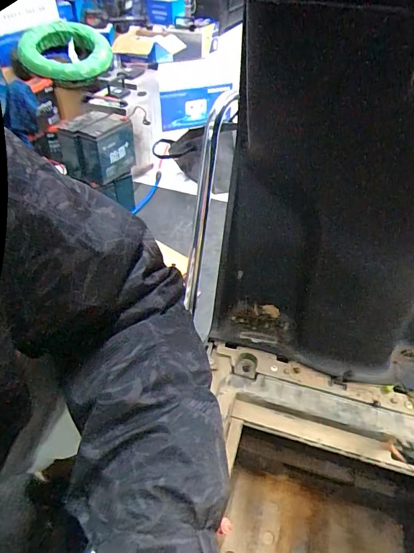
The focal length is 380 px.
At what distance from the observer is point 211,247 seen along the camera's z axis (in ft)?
4.299

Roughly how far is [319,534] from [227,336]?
0.310 meters

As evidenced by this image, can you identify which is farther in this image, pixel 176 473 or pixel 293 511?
pixel 293 511

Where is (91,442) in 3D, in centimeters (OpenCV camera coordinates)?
(-8.3, 11.9, 27.5)

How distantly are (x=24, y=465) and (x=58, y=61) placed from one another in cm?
148.6

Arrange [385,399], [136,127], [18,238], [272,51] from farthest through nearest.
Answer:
[136,127] → [385,399] → [272,51] → [18,238]

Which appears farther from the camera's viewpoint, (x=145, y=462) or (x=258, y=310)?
(x=258, y=310)

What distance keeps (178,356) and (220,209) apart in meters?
1.093

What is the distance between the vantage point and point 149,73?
1595 millimetres

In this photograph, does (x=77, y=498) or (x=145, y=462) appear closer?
(x=145, y=462)

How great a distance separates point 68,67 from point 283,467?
1.526 m

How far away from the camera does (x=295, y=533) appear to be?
1.804ft

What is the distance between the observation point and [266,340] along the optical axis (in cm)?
59.0

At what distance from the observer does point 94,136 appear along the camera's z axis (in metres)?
1.142

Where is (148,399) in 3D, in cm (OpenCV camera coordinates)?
(-4.4, 9.1, 28.2)

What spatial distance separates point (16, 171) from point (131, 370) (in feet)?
0.520

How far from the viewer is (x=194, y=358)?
0.323 metres

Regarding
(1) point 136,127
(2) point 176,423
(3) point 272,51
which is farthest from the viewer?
(1) point 136,127

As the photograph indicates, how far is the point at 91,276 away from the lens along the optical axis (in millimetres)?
277

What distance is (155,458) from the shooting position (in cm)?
26.2

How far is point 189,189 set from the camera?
1.580 meters

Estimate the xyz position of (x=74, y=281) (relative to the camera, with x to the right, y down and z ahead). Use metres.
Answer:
(-0.093, 0.004, 0.268)

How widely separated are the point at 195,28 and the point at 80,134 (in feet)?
4.082
